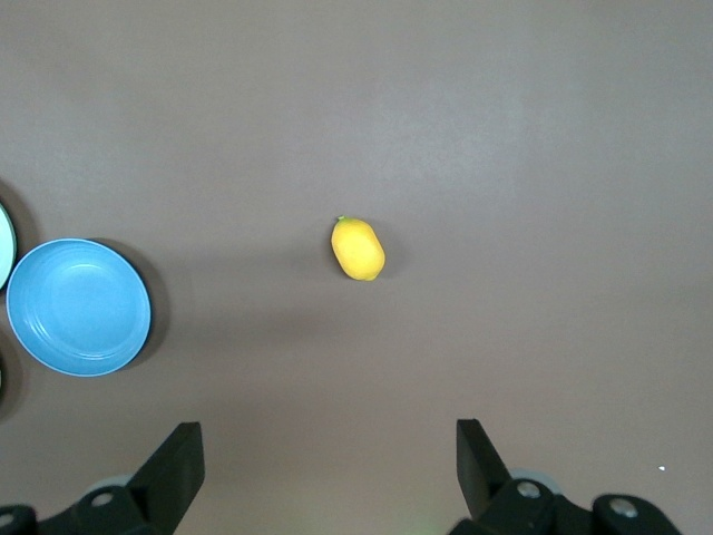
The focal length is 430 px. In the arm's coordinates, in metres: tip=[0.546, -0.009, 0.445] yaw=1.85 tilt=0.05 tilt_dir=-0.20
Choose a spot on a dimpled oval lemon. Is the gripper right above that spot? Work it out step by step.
Dimpled oval lemon: pixel (360, 255)
Where the gripper would land: (355, 266)
Gap right in the image ≈ 0.006 m
Gap up in the image ≈ 0.015 m
Image right, in the arm's axes = (cos(yaw), sin(yaw)) = (cos(1.85), sin(1.85)) = (-0.276, 0.961)
Image up, in the arm's axes = (-sin(yaw), cos(yaw)) = (-0.961, -0.276)
Move = gap right × image right + gap up × image up = 0.006 × (-0.276, 0.961) + 0.015 × (-0.961, -0.276) = (-0.016, 0.002) m
New position = tip + move = (0.546, -0.009) + (-0.016, 0.002) = (0.530, -0.007) m
Distance to move = √((-0.016)² + 0.002²) = 0.016 m
Lined up (within 0.02 m)? 0.016 < 0.02, so yes
